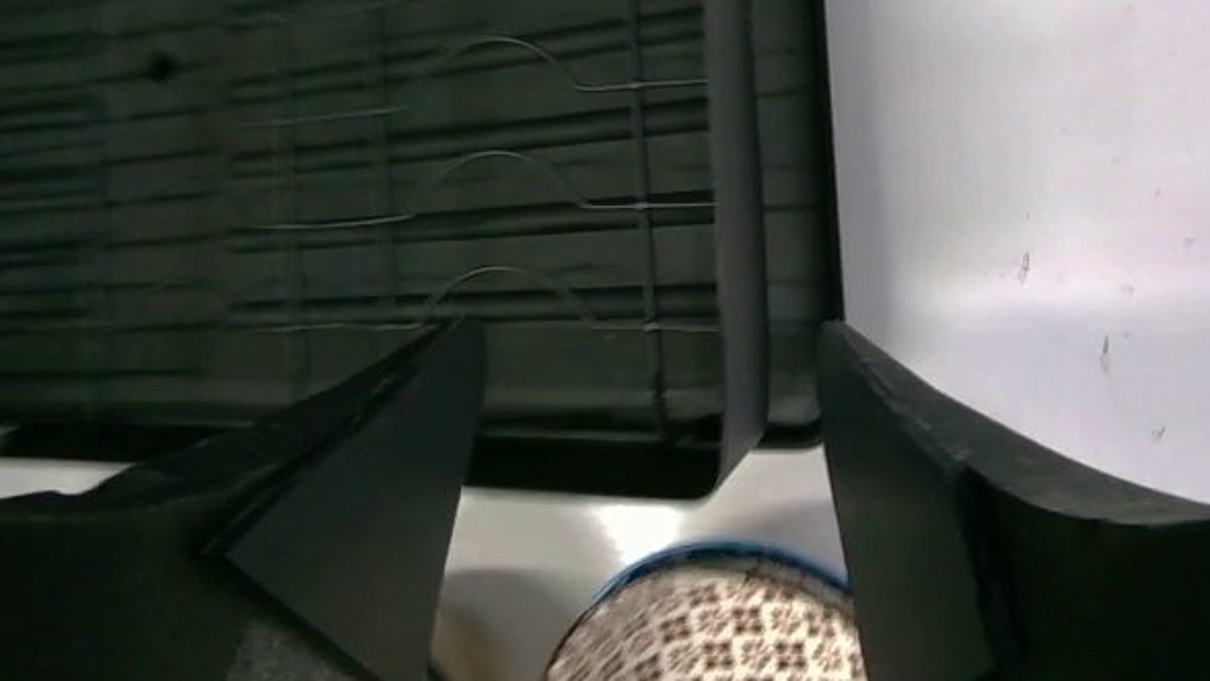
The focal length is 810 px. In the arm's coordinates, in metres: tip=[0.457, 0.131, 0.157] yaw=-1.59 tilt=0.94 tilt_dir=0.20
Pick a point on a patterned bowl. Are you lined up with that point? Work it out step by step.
Patterned bowl: pixel (710, 640)
Going straight down, the gripper lands at: (741, 311)
Offset right in the image ~ -0.004 m
Offset up in the image ~ -0.084 m
Image right, in the arm's axes = (cos(yaw), sin(yaw)) = (cos(-1.59), sin(-1.59)) = (-0.019, -1.000)
Image up, in the arm's axes = (-sin(yaw), cos(yaw)) = (1.000, -0.019)
Move = offset right * image right + offset up * image up = -0.004 * (-0.019, -1.000) + (-0.084) * (1.000, -0.019) = (-0.084, 0.006) m
Target = tip + move = (0.457, 0.131) + (-0.084, 0.006) = (0.373, 0.137) m
Distance to move = sqrt((-0.084)**2 + 0.006**2) = 0.084 m
Lined up (within 0.02 m)? 0.084 >= 0.02, so no
